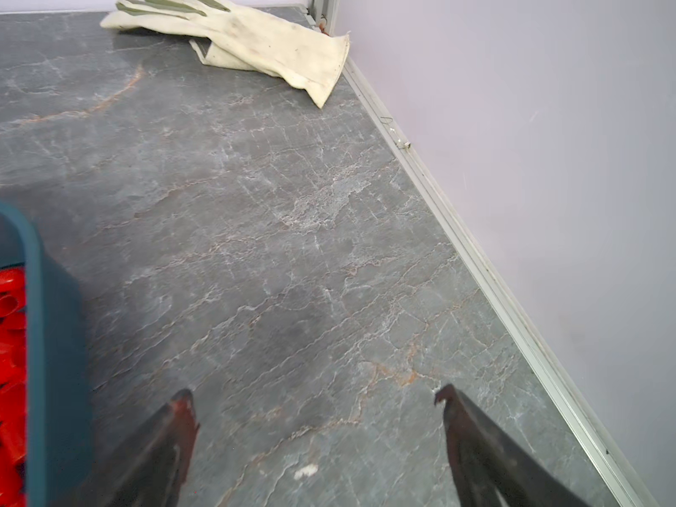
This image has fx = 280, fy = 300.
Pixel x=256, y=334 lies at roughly 19.4 cm from the camera.
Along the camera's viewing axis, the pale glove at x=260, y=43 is 29.8 cm out.
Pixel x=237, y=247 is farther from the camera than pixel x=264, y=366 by 3.2 cm.
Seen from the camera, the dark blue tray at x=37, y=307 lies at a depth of 11.2 cm.
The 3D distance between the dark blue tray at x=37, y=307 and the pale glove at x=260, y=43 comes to 30.2 cm.
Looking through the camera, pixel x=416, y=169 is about 31.4 cm away.
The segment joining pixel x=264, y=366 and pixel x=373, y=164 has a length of 20.9 cm.
